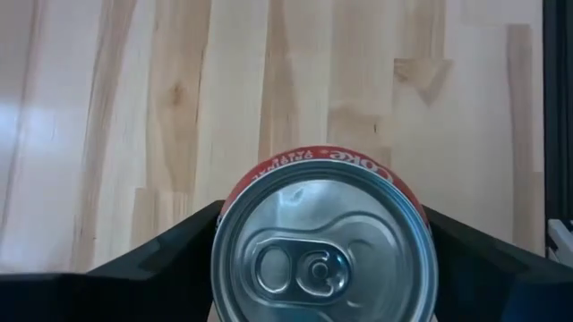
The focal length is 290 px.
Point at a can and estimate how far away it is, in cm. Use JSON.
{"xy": [323, 256], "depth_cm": 7.2}
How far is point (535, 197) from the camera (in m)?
0.184
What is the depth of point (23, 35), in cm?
22.3
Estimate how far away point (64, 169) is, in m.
0.211
